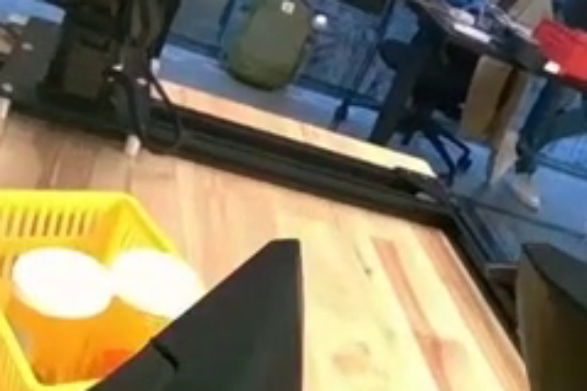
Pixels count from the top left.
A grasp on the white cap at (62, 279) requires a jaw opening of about 0.041 metres.
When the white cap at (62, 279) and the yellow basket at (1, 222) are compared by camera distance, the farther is the yellow basket.
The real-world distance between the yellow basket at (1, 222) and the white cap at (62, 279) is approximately 0.092 metres.
